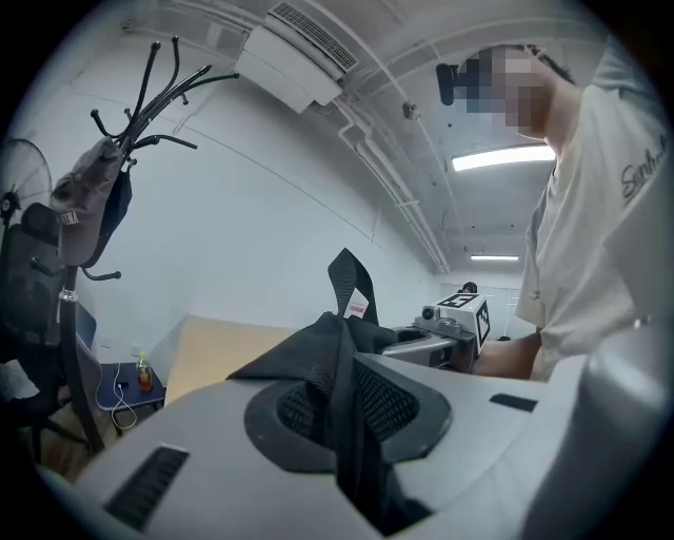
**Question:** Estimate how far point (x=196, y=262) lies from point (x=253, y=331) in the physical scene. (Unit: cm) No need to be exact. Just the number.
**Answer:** 71

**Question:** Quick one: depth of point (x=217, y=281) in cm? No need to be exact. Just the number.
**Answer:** 108

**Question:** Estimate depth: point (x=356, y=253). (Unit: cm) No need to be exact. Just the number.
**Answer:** 218

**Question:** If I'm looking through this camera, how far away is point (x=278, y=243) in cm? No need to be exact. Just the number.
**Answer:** 143

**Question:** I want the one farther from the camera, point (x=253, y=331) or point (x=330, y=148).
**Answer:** point (x=330, y=148)

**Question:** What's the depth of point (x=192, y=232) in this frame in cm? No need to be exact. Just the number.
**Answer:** 92

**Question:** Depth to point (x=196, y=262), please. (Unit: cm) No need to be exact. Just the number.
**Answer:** 96

